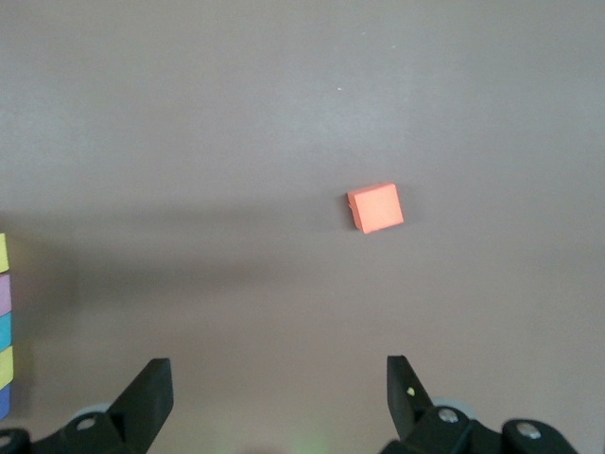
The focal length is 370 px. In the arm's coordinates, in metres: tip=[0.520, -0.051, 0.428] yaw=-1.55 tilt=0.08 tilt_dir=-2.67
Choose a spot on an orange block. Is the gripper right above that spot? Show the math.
Orange block: pixel (374, 205)
Going straight down, the gripper lands at: (286, 216)
Offset right in the image ≈ 0.129 m
Offset up in the image ≈ 0.021 m
Image right, in the arm's axes = (cos(yaw), sin(yaw)) = (cos(-1.55), sin(-1.55)) = (0.021, -1.000)
Image up, in the arm's axes = (-sin(yaw), cos(yaw)) = (1.000, 0.021)
Move = offset right * image right + offset up * image up = 0.129 * (0.021, -1.000) + 0.021 * (1.000, 0.021) = (0.024, -0.129) m
Goal = tip + move = (0.520, -0.051) + (0.024, -0.129) = (0.544, -0.180) m
Distance to move = sqrt(0.024^2 + (-0.129)^2) = 0.131 m
Lined up (within 0.02 m)? 0.131 >= 0.02, so no
